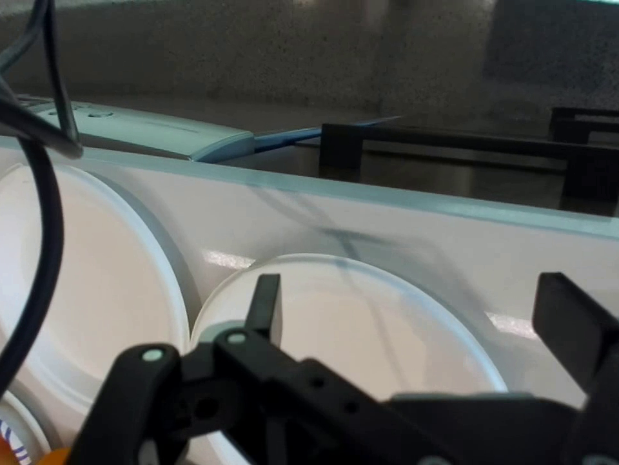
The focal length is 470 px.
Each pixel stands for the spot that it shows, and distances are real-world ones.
spatial distance the spot at pixel <39, 412> to the spot at pixel <167, 84> - 52.7 inches
camera-nearest of the spot at pixel <189, 188> and the spot at pixel <506, 50> - The spot at pixel <189, 188>
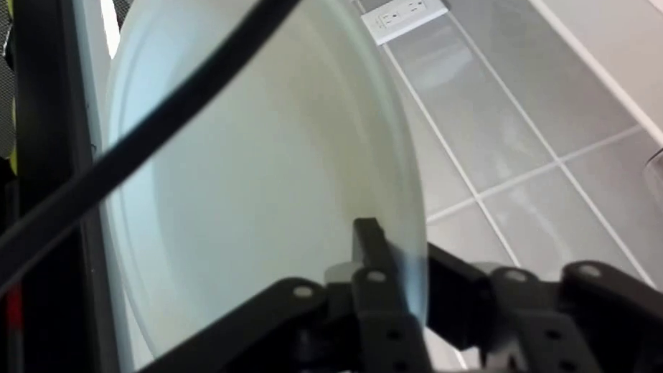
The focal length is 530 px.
spatial distance the spot at pixel <451, 63> to the spot at pixel <283, 307> - 27.4 inches
camera-nearest of the spot at pixel <429, 138> and the spot at pixel <237, 319> - The spot at pixel <237, 319>
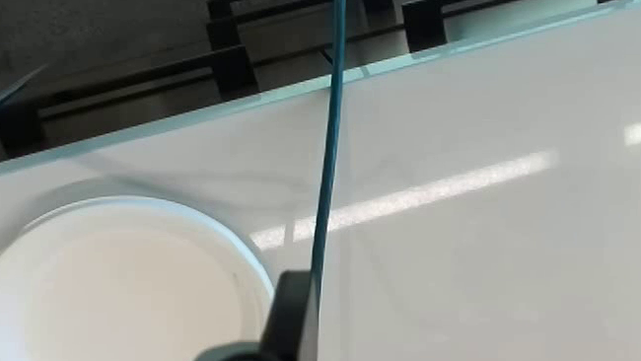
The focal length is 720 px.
spatial distance the spot at pixel <314, 118> to the spot at pixel <36, 0> - 43.4 inches
camera-nearest of the spot at pixel <314, 118> and the spot at pixel <36, 0> - The spot at pixel <314, 118>
